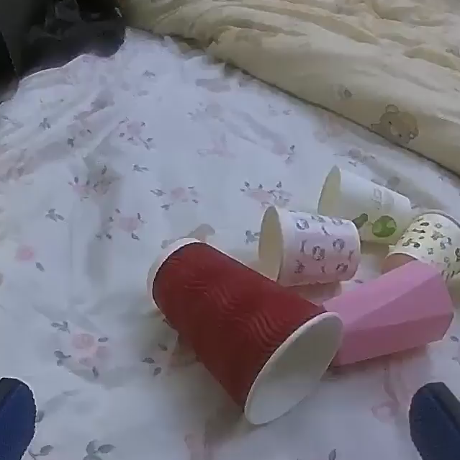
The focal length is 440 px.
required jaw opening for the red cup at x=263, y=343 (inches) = 2.7
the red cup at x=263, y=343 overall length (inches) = 5.4
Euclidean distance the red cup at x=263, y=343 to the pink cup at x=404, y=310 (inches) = 4.8
